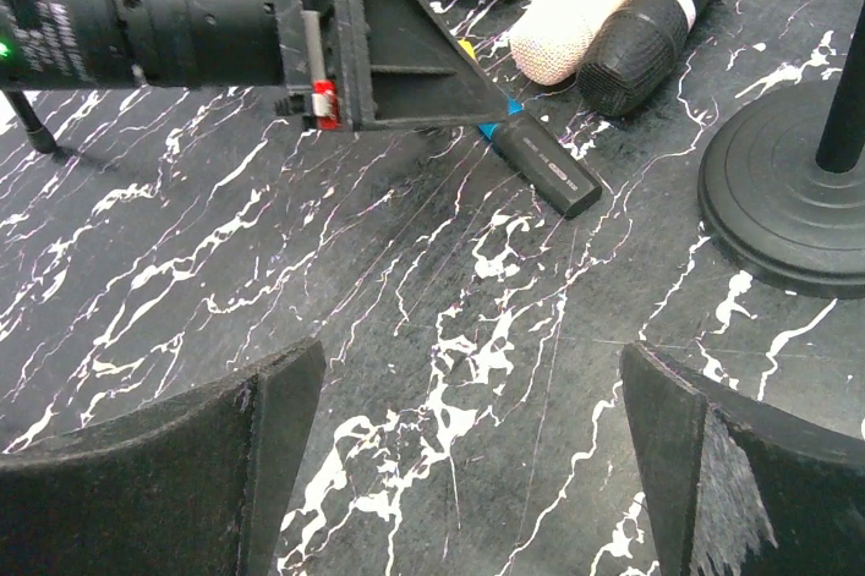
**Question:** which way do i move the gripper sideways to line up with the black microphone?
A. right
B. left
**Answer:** A. right

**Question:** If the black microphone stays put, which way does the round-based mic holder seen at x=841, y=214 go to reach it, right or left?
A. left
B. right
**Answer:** A. left

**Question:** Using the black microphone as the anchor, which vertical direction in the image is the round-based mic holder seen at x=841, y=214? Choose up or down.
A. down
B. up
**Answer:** A. down

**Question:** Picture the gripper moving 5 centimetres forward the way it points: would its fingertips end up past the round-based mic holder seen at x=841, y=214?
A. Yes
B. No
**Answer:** B. No

